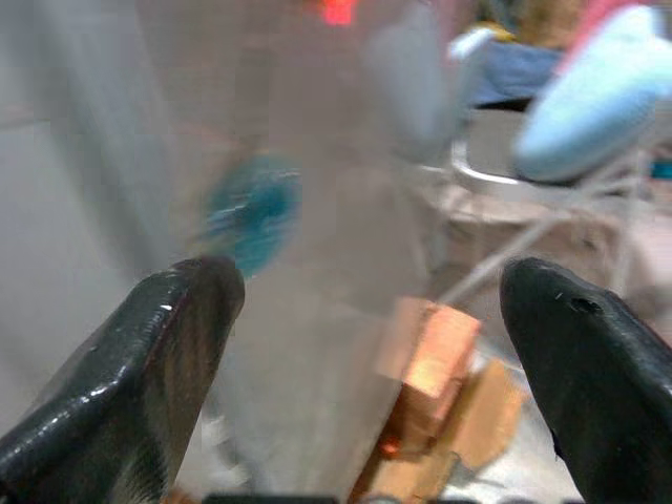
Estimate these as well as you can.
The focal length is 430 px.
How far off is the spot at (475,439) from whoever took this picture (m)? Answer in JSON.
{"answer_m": 0.798}

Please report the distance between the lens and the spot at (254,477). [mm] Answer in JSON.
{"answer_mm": 357}

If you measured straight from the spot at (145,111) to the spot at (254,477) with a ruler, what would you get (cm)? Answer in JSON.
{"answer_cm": 30.9}

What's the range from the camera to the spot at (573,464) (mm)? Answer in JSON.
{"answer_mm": 77}

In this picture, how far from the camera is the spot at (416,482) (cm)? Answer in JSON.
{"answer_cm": 77.4}

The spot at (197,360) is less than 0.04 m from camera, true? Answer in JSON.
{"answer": false}

